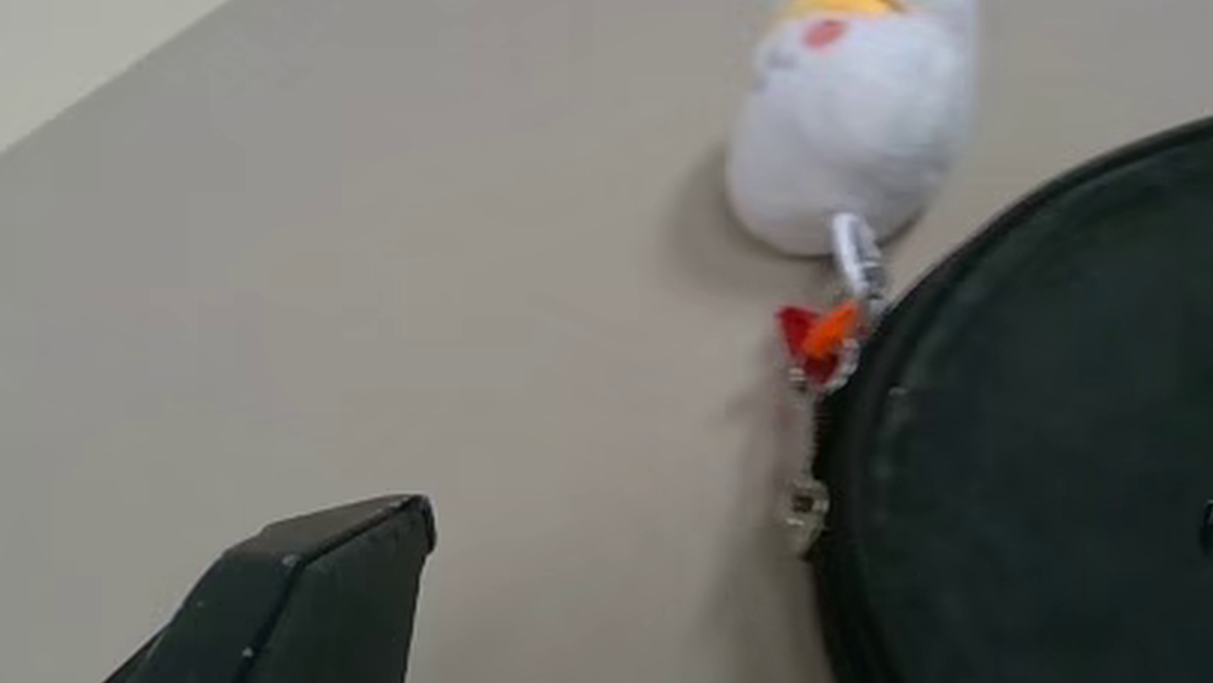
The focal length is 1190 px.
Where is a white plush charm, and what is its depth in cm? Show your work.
Pixel: (855, 124)
Opposite edges: (755, 65), (969, 124)
Size in the image = sqrt((969 - 755)^2 + (124 - 65)^2) = 222 px
Real size: about 4.3 cm
Depth = focal length * real size / size in the image = 1190 * 4.3 / 222 = 23.0 cm
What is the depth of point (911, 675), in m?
0.15
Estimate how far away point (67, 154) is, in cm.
37.1
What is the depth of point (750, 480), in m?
0.20
